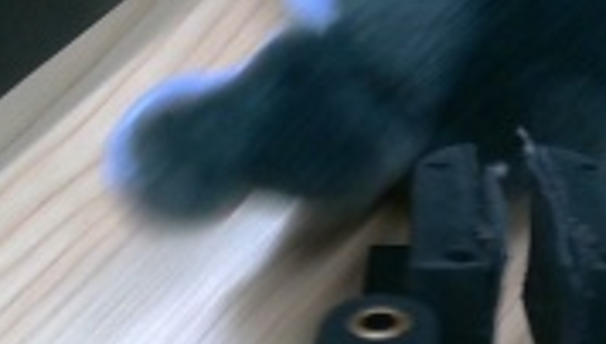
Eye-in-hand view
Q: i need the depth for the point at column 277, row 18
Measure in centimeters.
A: 17cm or so.
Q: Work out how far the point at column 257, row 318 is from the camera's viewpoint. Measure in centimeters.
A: About 13cm from the camera.
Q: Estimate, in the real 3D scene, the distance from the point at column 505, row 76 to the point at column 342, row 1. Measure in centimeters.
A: About 3cm.
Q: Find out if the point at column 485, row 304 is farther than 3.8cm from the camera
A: Yes
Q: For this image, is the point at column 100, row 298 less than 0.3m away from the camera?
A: Yes
